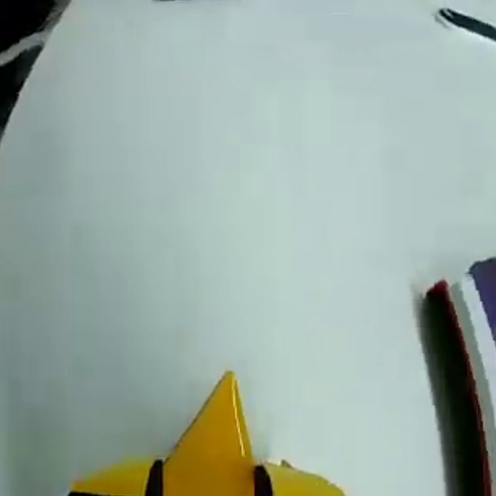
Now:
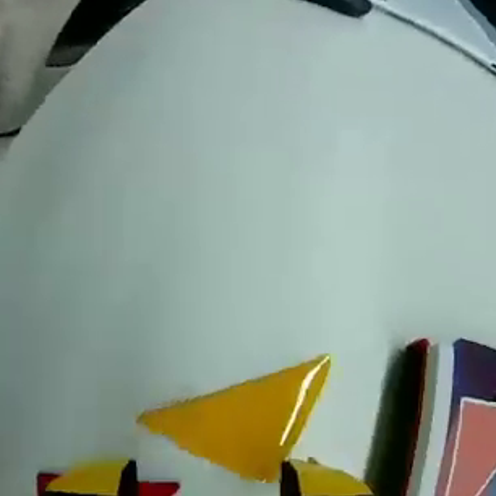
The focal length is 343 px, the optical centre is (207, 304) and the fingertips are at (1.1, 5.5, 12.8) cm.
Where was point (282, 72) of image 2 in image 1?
[193, 79]
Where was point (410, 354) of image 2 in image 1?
[433, 299]
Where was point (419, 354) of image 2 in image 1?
[440, 297]
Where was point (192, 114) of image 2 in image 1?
[124, 163]
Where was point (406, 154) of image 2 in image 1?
[342, 103]
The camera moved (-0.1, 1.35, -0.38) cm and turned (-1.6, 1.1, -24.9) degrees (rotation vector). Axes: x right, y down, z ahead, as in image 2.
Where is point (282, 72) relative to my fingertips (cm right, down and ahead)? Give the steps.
Match in image 1: (193, 79)
Lens distortion: too large to triangulate
Depth by eye ≈ 18.9 cm
Right of the camera ≈ 5.1 cm
Down from the camera ≈ -15.7 cm
Offset = (right, down, depth) − fingertips = (5.1, -15.7, 18.9) − (1.1, 5.5, 12.8) = (4.0, -21.2, 6.1) cm
Between the fingers? no
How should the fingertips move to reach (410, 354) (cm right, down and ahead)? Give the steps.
Match in image 1: (433, 299)
Lens distortion: too large to triangulate
Depth by eye ≈ 13.9 cm
Right of the camera ≈ 9.6 cm
Down from the camera ≈ 2.3 cm
Offset = (right, down, depth) − fingertips = (9.6, 2.3, 13.9) − (1.1, 5.5, 12.8) = (8.5, -3.2, 1.1) cm
Between the fingers? no
